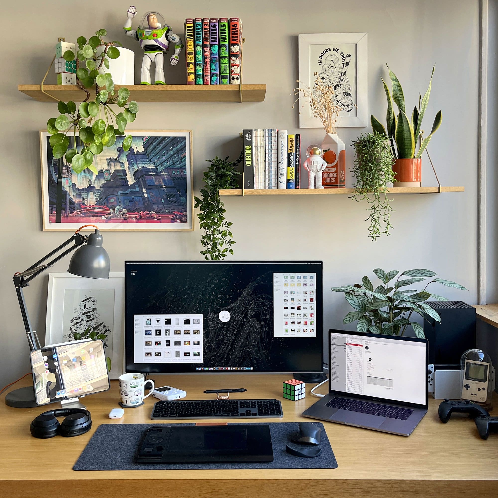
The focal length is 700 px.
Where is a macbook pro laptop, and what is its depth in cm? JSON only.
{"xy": [375, 382], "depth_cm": 202.6}
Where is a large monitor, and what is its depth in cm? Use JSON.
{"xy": [223, 316], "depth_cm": 215.6}
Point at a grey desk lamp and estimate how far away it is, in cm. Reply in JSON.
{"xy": [78, 266], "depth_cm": 205.1}
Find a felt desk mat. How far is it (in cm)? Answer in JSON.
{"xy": [132, 437], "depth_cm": 184.9}
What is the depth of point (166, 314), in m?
2.160
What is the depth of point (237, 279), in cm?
215.6
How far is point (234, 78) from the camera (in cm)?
220.8
